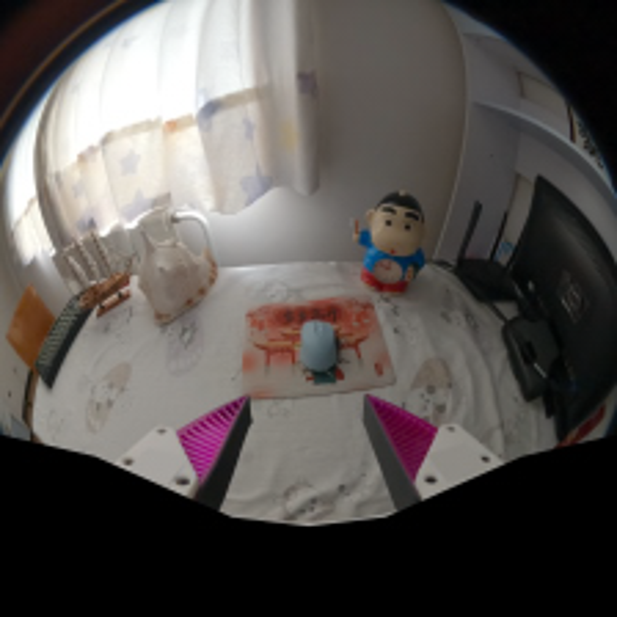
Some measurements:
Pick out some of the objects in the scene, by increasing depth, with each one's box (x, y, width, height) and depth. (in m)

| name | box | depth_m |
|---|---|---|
| cartoon boy figurine | [353, 190, 71, 105] | 0.402 |
| blue computer mouse | [300, 320, 36, 52] | 0.403 |
| red mouse pad | [242, 295, 155, 104] | 0.408 |
| white ceramic pitcher | [138, 207, 80, 118] | 0.426 |
| black router | [452, 201, 66, 102] | 0.528 |

